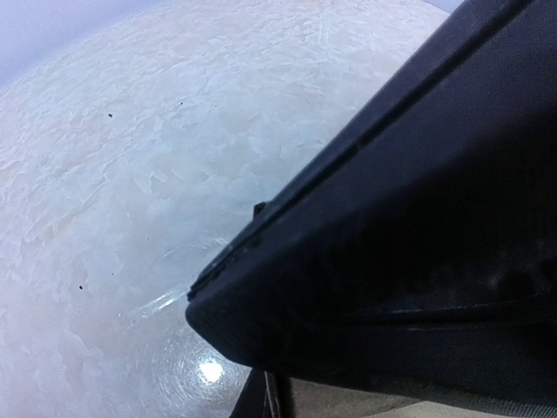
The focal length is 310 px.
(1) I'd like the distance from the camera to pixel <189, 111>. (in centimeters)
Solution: 22.8 centimeters
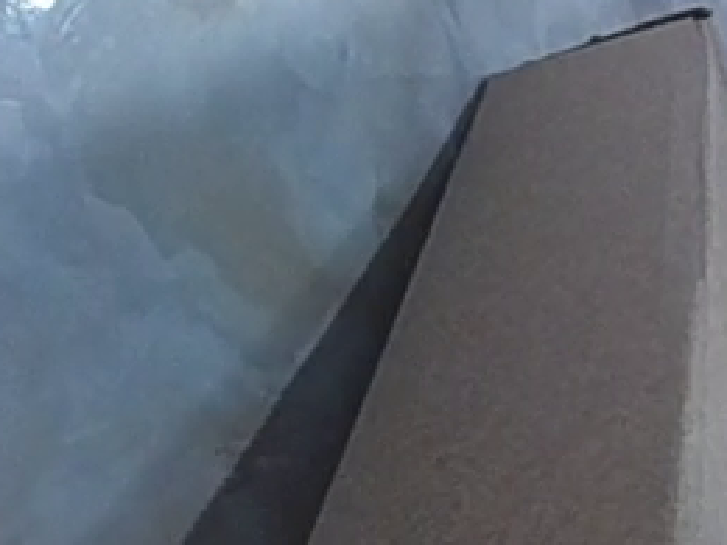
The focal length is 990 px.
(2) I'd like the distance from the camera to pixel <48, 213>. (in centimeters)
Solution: 13.5 centimeters
